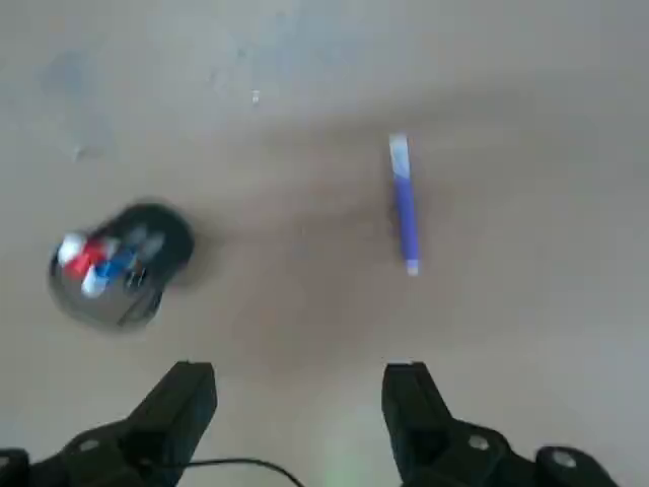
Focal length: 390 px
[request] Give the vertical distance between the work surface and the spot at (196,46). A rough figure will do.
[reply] It's 0.00 m up.
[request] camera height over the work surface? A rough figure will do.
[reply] It's 0.37 m up.
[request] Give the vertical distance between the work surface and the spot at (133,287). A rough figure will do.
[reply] Its height is 0.12 m.
